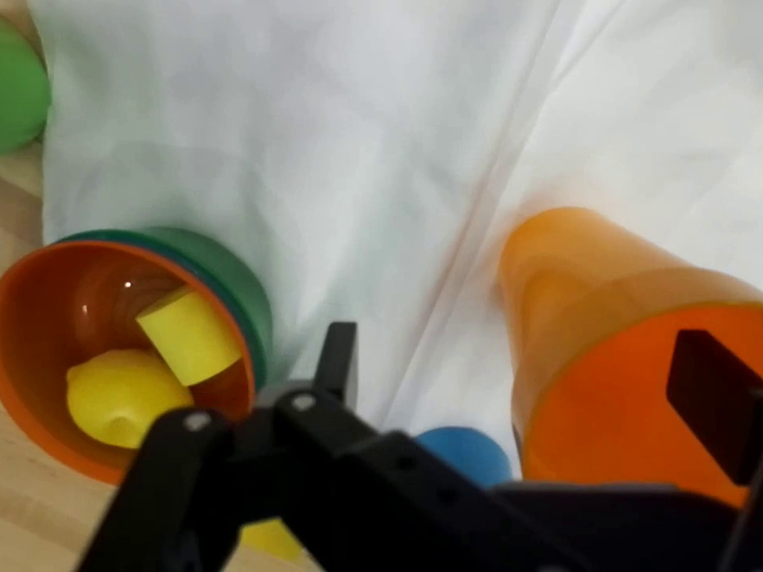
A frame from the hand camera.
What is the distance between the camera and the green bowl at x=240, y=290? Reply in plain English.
Its depth is about 260 millimeters.

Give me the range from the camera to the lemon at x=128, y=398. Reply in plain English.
It's roughly 258 millimeters from the lens.

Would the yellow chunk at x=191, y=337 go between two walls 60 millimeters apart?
Yes.

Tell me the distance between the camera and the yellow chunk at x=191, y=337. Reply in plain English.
Somewhere near 245 millimeters.

